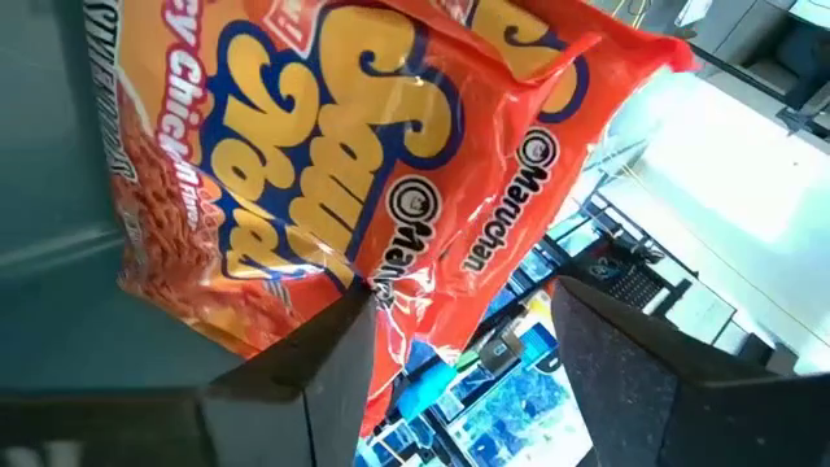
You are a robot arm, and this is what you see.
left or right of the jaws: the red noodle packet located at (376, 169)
I'd say left.
